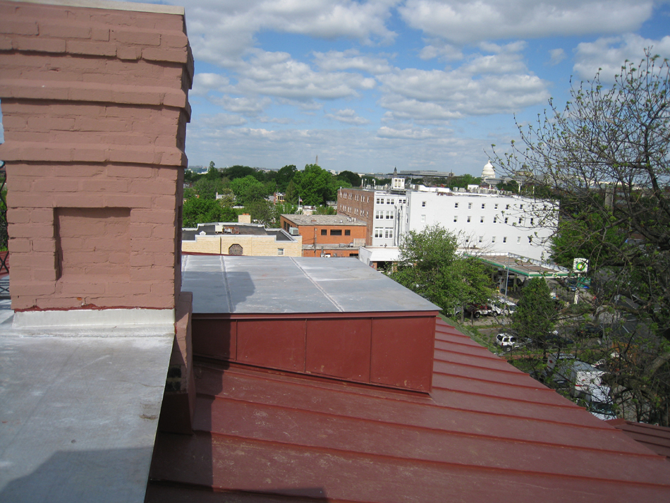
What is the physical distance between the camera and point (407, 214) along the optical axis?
1818 inches

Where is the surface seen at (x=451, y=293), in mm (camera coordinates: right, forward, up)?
(7509, 28938, -2693)

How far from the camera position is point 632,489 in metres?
4.88

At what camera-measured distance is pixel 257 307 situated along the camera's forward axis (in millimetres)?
5621

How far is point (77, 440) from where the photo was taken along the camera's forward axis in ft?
6.70

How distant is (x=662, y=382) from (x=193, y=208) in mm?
53225

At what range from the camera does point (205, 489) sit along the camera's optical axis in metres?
3.20

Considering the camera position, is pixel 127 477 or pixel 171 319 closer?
pixel 127 477

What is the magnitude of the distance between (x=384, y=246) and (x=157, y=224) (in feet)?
140

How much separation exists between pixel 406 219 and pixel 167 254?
44.0 m

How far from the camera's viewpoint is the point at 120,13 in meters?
3.33

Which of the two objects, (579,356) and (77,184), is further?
(579,356)

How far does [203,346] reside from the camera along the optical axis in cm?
529

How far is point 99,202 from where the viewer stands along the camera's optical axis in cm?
333

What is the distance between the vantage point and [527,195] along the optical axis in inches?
456

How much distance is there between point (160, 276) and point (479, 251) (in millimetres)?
41292

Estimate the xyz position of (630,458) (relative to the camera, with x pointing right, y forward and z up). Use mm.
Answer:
(3790, 5727, -2647)

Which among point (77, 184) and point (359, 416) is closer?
point (77, 184)

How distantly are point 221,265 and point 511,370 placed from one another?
5602 millimetres

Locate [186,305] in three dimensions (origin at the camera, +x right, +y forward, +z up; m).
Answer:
(-1.33, 4.00, -0.48)

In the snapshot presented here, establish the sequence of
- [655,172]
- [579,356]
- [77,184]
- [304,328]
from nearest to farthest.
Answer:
[77,184]
[304,328]
[655,172]
[579,356]

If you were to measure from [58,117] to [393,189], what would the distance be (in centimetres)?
5254

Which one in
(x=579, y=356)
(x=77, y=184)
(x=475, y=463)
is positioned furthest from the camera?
(x=579, y=356)
